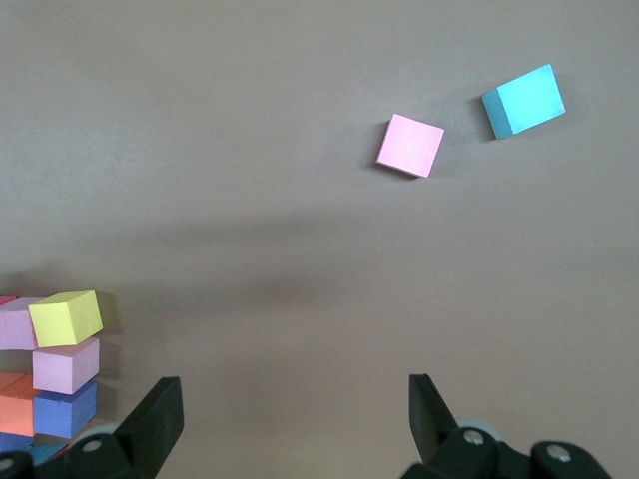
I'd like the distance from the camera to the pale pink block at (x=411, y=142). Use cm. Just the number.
45
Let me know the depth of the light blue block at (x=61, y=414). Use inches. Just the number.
22
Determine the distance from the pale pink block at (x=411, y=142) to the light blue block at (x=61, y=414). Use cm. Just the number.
63
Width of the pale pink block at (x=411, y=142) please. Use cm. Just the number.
6
